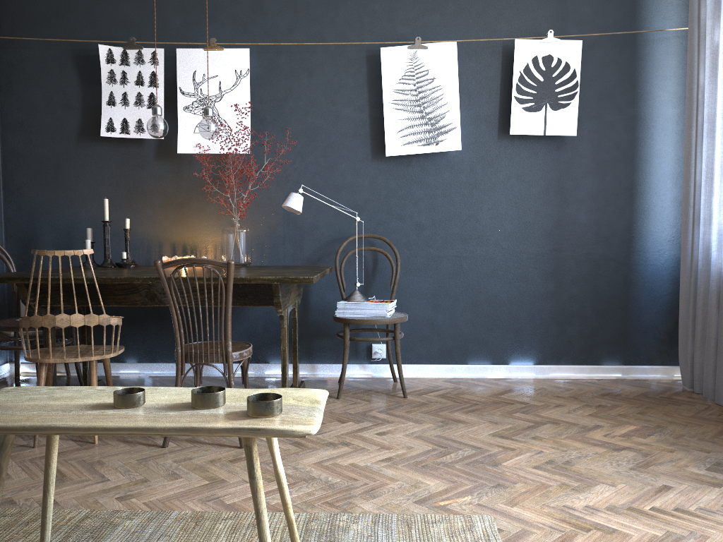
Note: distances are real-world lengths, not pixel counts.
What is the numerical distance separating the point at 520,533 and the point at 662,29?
3.21 metres

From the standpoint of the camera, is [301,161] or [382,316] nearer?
[382,316]

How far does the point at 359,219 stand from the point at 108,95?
177 cm

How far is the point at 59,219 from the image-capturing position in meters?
4.07

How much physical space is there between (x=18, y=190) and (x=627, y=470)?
3.88 meters

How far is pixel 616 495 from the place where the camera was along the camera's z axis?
2.18m

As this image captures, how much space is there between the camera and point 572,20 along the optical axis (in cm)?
387

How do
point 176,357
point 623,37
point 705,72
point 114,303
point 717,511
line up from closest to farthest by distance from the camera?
point 717,511 < point 176,357 < point 114,303 < point 705,72 < point 623,37

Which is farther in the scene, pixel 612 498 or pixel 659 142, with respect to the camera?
pixel 659 142

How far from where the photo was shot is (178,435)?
1.23m

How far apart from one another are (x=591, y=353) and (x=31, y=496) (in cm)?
320

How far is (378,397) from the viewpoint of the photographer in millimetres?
3516

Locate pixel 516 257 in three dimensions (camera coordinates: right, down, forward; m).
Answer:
(0.99, -0.15, 3.98)

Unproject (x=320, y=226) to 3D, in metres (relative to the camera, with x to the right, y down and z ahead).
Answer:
(-0.26, -0.35, 4.01)

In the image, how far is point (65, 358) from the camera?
2719 mm

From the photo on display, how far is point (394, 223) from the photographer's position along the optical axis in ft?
13.1

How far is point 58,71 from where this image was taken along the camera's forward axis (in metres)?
4.00

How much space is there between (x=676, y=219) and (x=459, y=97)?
61.5 inches

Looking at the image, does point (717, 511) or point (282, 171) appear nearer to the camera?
point (717, 511)

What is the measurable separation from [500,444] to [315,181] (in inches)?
80.9

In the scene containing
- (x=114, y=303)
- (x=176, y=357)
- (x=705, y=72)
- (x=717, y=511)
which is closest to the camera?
(x=717, y=511)

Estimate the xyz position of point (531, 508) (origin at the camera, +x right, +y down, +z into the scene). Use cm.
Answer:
(56, 75, 208)

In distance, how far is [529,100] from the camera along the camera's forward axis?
380 centimetres
